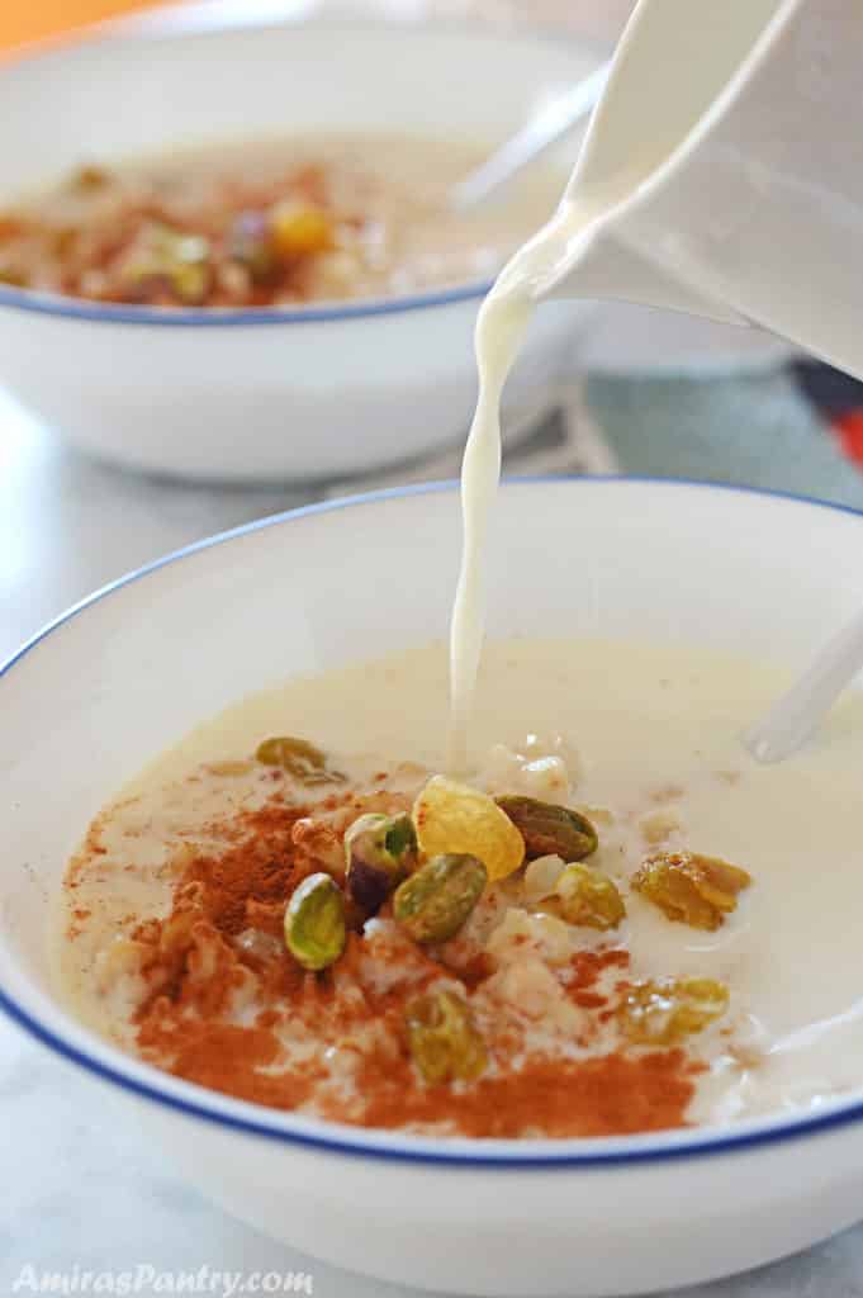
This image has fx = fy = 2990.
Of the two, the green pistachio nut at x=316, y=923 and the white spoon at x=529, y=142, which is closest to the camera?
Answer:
Of the green pistachio nut at x=316, y=923 and the white spoon at x=529, y=142, the one in front from the camera's view is the green pistachio nut.
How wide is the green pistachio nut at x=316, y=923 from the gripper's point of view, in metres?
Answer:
The real width of the green pistachio nut at x=316, y=923 is roughly 0.009 meters.
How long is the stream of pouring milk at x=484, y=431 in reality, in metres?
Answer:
The longest measurement of the stream of pouring milk at x=484, y=431 is around 0.097 meters.
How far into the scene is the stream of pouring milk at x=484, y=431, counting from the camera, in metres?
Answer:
The distance from the camera to the stream of pouring milk at x=484, y=431 is 0.503 meters.
